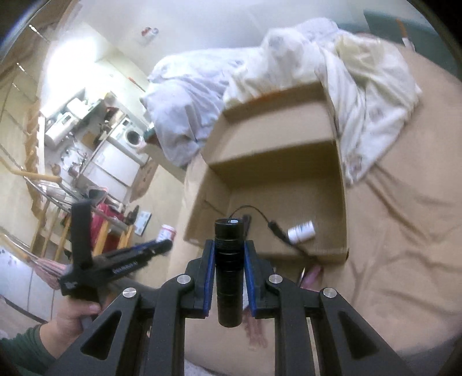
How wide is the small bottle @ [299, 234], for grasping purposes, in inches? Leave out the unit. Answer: 1.2
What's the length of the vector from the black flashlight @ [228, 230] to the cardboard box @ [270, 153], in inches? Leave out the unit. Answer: 9.5
